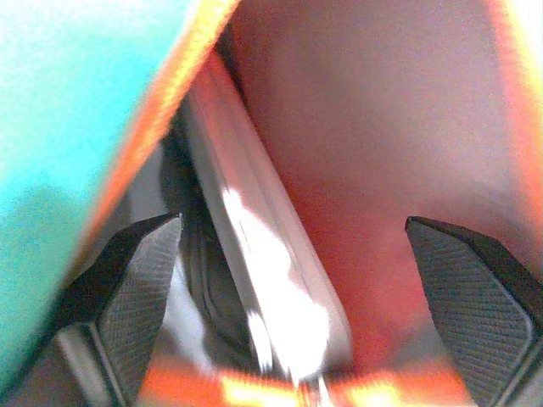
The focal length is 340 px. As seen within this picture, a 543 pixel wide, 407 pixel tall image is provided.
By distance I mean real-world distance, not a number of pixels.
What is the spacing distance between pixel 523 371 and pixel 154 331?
7.9 centimetres

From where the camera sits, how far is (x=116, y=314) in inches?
2.42

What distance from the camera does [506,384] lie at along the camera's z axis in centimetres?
6.3

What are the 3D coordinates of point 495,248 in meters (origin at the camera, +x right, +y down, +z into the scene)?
(0.051, 0.010, 0.075)

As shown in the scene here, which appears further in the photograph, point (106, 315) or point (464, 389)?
point (464, 389)

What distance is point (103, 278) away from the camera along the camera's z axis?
0.065 meters

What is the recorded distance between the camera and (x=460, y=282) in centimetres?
7.8

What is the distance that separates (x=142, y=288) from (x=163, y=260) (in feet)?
0.053

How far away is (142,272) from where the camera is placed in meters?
0.074

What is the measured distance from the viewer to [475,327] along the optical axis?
72 millimetres

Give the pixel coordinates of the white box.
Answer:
(254, 253)

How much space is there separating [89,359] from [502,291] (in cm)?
7.7

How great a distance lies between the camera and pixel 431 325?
0.098m

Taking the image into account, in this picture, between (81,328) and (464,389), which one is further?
(464,389)

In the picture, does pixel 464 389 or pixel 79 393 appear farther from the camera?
pixel 464 389

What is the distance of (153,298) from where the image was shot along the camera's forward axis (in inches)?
3.19

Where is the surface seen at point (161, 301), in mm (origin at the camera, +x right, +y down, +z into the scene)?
(-29, 26, 89)
